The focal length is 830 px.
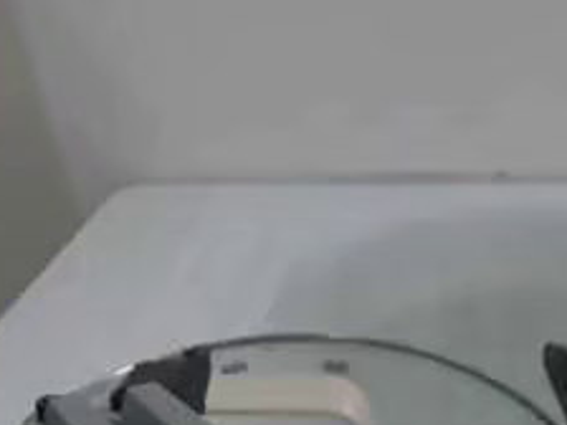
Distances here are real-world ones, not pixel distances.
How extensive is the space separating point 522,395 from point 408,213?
23.8 centimetres

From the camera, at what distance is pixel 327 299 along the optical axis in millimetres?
520

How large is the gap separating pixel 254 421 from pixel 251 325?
9.5 cm

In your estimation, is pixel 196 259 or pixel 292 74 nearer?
pixel 196 259

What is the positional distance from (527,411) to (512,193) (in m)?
0.284

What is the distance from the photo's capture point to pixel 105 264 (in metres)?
0.590

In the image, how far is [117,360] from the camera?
476 millimetres

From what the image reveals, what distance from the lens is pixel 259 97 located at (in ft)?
2.262

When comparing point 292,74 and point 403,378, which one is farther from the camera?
point 292,74

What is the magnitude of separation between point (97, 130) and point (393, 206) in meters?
0.266

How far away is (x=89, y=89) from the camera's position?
2.333 ft

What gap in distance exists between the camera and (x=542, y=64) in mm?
639

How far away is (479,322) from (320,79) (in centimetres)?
27.2

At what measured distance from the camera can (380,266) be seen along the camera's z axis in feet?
1.819

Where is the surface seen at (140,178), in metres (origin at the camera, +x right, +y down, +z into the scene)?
(-0.123, -0.030, 0.733)

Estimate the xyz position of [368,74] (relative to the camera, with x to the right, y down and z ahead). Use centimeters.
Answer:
(7.0, -11.2, 66.6)

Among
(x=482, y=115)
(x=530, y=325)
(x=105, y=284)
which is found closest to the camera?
(x=530, y=325)

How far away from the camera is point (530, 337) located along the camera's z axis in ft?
1.518

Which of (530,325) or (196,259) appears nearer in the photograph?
(530,325)

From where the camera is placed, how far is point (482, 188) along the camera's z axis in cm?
66.3

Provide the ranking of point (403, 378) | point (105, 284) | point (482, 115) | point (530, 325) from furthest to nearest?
point (482, 115)
point (105, 284)
point (530, 325)
point (403, 378)

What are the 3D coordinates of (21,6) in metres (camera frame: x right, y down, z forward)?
(-0.216, -0.171, 0.694)

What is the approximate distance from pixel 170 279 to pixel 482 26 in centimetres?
30.7
